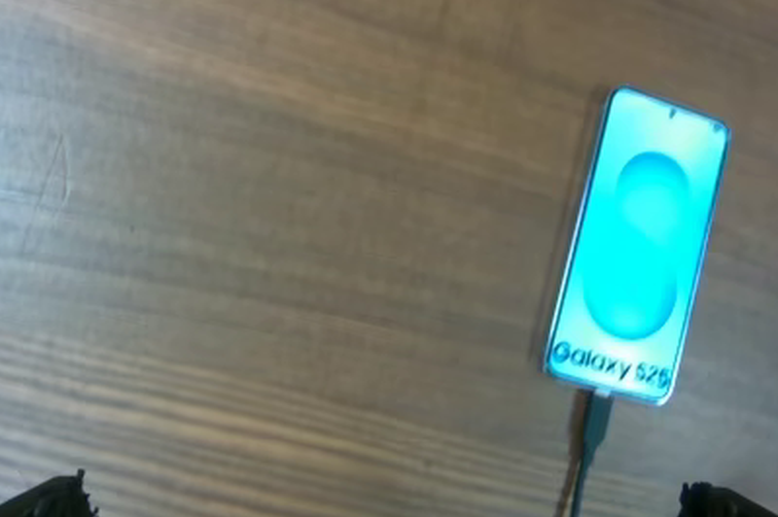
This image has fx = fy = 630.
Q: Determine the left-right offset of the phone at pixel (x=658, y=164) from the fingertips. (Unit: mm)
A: Right 130 millimeters
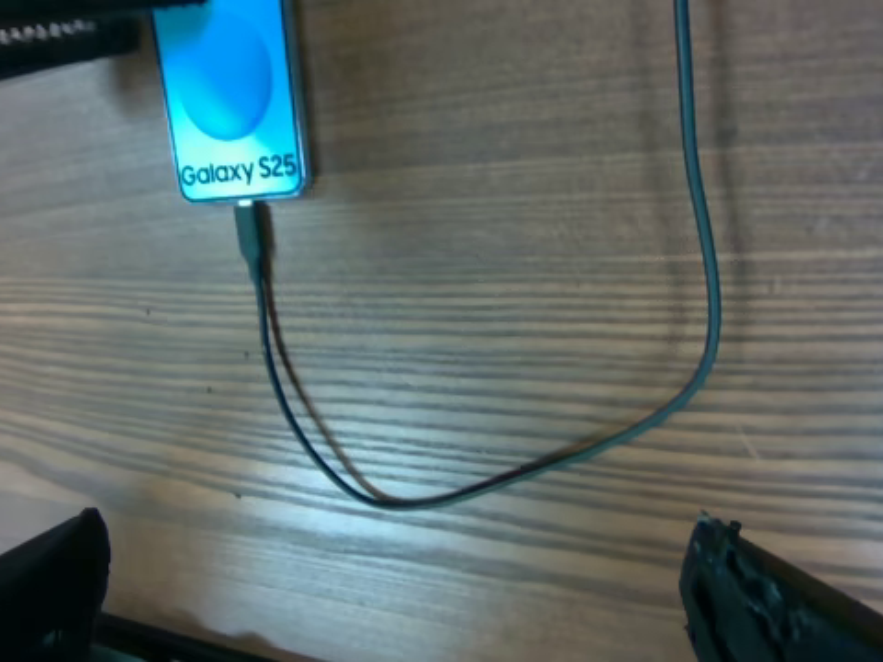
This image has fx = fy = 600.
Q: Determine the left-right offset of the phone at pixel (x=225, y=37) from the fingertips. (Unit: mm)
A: Left 73 millimeters
